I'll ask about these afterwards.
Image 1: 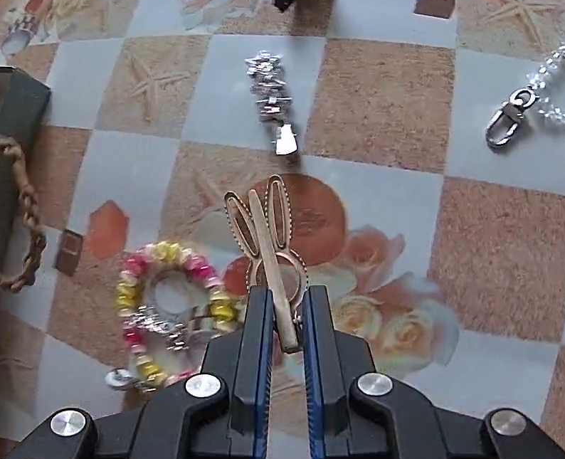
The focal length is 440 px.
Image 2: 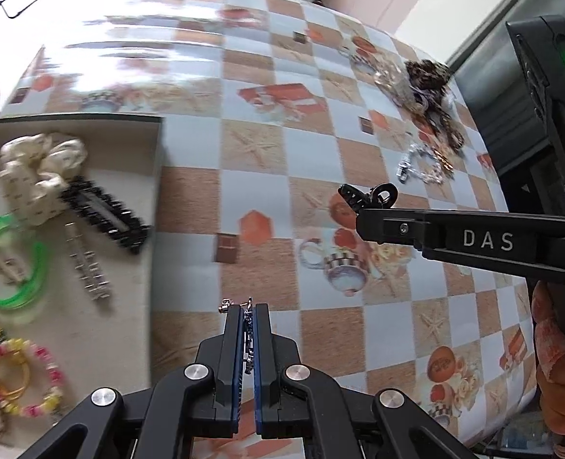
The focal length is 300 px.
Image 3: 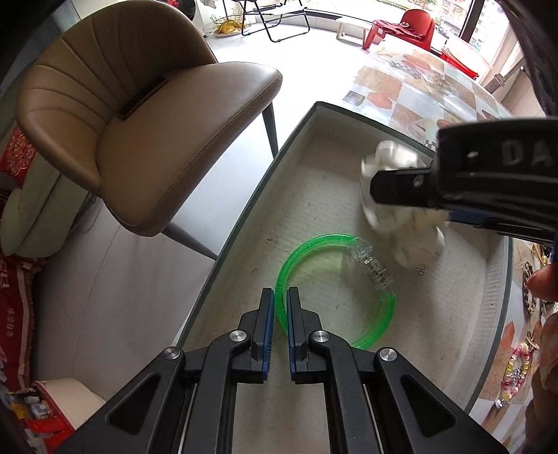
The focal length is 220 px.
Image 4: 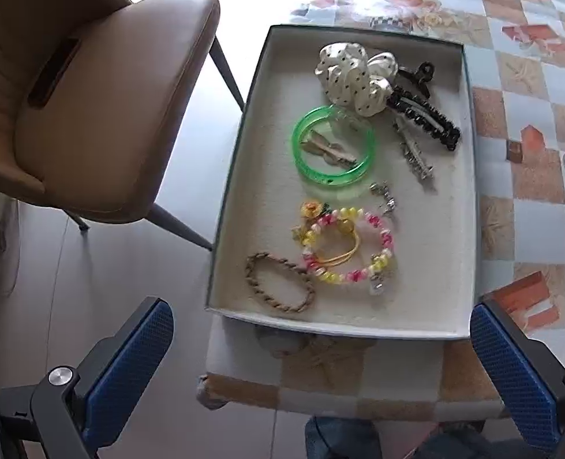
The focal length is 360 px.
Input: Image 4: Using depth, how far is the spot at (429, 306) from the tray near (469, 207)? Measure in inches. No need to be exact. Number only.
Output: 4
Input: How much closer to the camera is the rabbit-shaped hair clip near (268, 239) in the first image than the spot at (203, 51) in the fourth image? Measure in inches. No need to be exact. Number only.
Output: 17
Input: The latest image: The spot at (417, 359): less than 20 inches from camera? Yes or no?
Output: yes
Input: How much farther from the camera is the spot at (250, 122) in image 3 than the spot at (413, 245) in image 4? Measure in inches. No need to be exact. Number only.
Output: 4
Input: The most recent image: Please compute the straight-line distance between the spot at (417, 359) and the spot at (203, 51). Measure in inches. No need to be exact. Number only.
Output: 23
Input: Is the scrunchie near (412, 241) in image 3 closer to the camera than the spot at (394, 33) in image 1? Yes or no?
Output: yes
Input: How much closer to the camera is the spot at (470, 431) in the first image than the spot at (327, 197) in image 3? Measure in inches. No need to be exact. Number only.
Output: 3
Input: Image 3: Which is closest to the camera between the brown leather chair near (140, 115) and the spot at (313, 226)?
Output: spot at (313, 226)
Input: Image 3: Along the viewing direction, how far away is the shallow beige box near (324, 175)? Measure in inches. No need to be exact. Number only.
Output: 6
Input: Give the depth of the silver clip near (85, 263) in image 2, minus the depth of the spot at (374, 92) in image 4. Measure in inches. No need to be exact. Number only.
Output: -4
